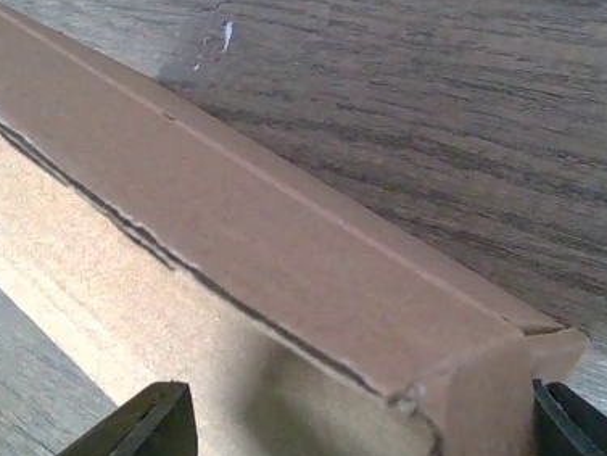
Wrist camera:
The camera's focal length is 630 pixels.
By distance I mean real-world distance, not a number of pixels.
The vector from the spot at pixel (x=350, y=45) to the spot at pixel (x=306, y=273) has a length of 139 mm.
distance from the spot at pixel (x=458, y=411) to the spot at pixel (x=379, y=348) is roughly 12 mm
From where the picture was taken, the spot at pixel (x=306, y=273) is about 89 mm away.
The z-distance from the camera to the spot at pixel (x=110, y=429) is 80 mm.
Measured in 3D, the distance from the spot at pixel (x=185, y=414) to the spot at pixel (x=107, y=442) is 20 mm.
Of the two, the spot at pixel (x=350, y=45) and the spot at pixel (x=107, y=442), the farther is the spot at pixel (x=350, y=45).
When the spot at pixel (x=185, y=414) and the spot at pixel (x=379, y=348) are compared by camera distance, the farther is the spot at pixel (x=185, y=414).
